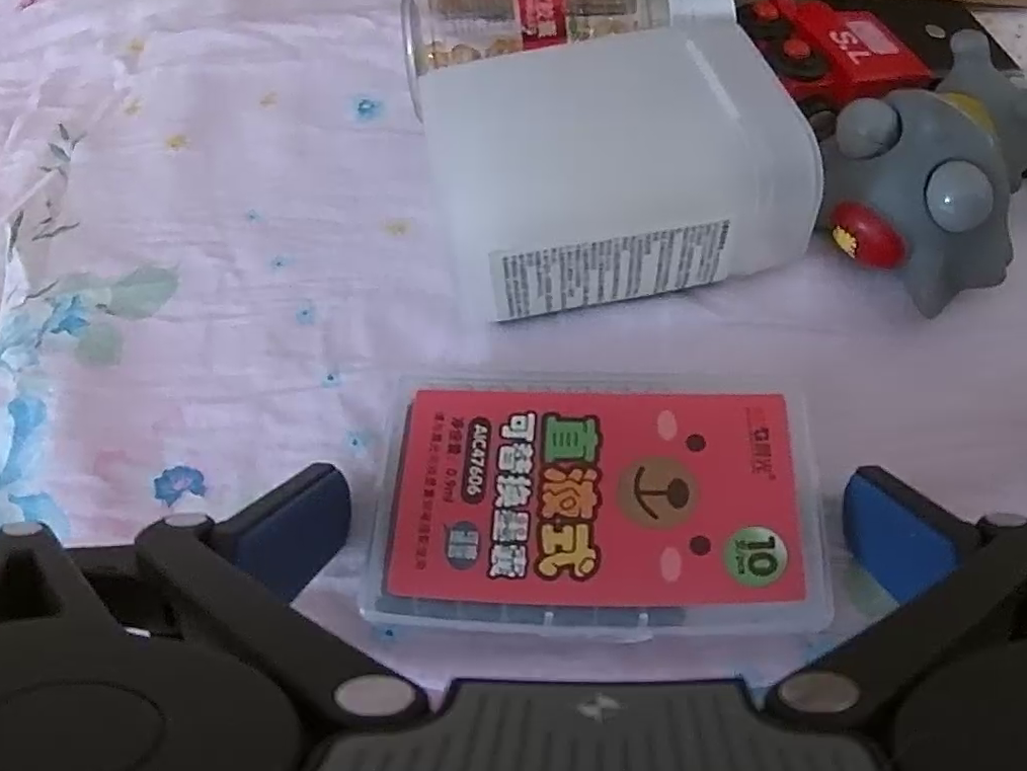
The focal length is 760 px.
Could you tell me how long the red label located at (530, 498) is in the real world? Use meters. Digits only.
0.077
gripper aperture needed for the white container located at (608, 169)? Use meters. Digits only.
0.081
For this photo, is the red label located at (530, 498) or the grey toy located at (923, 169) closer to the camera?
red label
